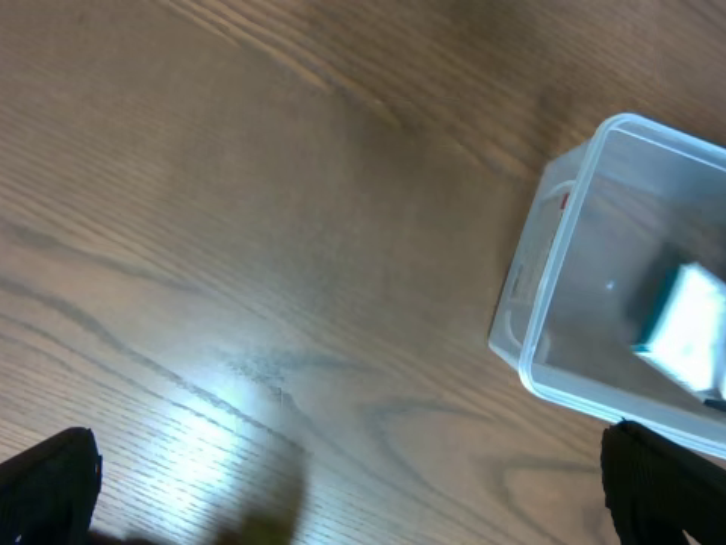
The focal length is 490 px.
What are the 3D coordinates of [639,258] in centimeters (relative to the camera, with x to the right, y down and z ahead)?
(23.0, -1.2, 40.6)

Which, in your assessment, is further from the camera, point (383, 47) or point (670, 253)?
point (670, 253)

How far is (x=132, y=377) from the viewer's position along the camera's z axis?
14.60 inches

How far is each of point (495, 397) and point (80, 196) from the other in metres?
0.355

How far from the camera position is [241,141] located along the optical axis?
14.69 inches

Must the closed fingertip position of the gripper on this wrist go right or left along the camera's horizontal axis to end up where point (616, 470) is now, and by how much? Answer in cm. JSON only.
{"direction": "right", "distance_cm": 4.7}

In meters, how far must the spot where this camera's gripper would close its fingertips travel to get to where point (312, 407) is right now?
0.300

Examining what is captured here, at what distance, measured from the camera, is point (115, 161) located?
0.365 meters

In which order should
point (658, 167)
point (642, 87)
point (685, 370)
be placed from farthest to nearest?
point (642, 87)
point (685, 370)
point (658, 167)

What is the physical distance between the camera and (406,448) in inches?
15.44

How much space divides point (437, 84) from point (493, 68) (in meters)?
0.048

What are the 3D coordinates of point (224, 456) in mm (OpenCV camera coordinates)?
(-107, 142, 379)

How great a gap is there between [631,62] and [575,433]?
1.020ft

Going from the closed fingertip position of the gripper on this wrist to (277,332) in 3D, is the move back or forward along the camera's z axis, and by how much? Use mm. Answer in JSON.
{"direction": "forward", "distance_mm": 285}

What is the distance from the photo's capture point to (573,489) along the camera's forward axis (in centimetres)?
40.8

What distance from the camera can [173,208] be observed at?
0.370 metres

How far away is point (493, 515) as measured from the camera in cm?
40.2

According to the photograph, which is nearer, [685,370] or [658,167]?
[658,167]

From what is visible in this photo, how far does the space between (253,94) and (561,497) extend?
41.0 cm

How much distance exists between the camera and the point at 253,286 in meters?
0.377

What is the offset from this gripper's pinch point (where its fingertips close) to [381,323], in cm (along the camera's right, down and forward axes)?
(1.5, 0.6, 29.2)

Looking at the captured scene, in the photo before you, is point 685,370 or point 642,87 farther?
point 642,87

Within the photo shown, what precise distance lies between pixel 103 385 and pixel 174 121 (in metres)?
0.205

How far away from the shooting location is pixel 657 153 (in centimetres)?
32.1

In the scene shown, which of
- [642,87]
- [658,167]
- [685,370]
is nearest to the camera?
[658,167]

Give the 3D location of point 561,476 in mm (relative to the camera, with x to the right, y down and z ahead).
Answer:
(166, 170, 407)

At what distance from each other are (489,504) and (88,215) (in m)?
0.388
